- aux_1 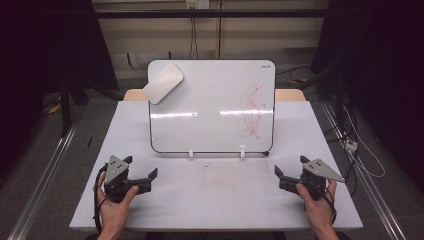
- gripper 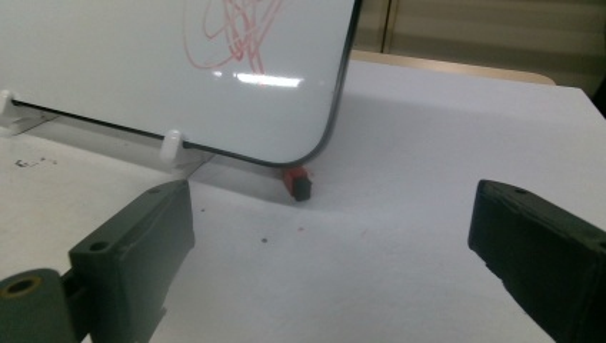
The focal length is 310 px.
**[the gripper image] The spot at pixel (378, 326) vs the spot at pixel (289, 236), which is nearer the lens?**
The spot at pixel (378, 326)

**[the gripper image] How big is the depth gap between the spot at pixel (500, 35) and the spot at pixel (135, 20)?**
0.709m

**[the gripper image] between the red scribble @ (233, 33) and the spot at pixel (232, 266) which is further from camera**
The red scribble @ (233, 33)

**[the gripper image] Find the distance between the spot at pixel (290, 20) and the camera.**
0.183m

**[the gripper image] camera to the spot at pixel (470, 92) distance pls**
0.316m

